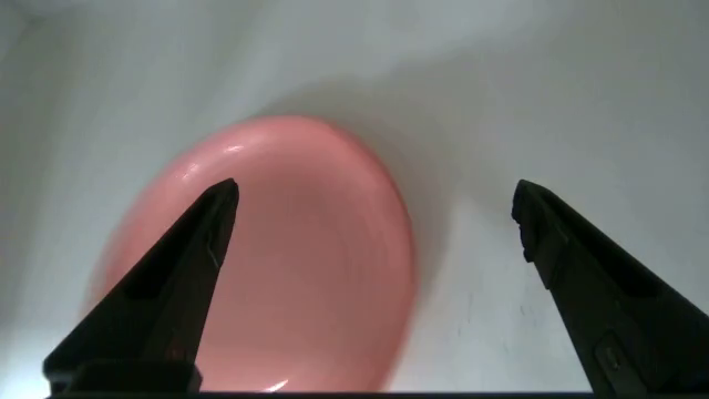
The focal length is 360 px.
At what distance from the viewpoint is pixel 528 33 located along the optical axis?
165 millimetres

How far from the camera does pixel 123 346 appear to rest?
62mm

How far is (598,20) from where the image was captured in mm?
153
